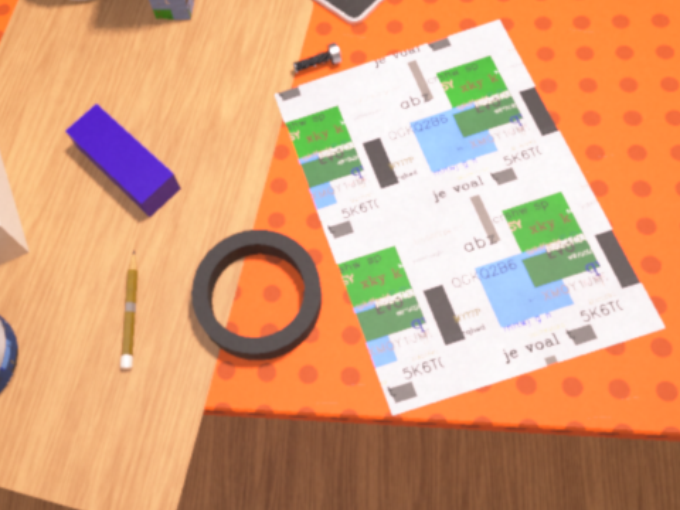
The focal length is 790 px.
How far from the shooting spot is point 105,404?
60.5cm

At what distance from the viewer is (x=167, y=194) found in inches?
25.88

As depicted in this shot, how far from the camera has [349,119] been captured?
2.259 ft

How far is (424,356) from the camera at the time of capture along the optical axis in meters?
0.614

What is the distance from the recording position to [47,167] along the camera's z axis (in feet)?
2.233

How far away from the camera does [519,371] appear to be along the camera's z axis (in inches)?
23.97

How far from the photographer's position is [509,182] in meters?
0.664

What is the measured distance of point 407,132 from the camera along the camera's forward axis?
0.682 meters
